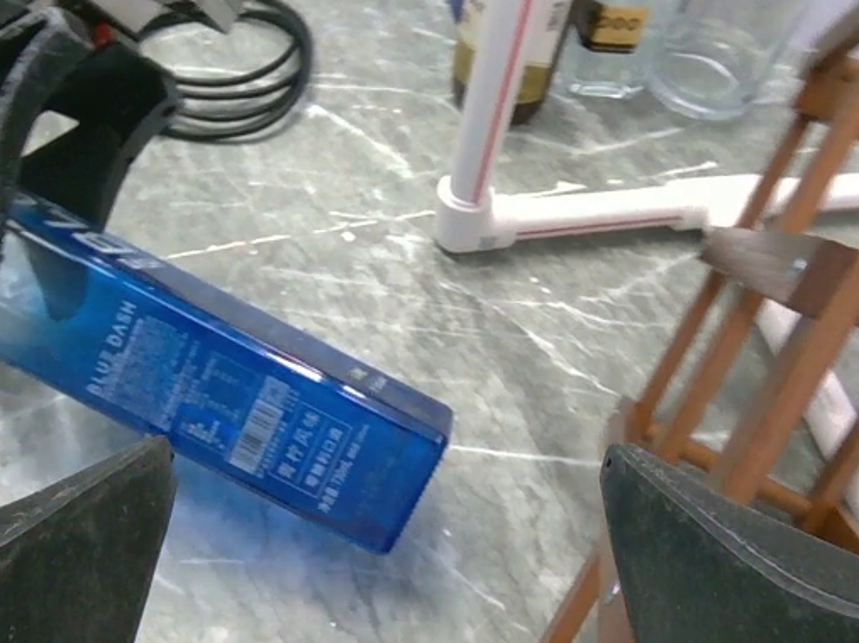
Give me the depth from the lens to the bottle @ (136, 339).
Approx. 29.7 centimeters.
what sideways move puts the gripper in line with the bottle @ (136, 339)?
Left 10.6 centimeters.
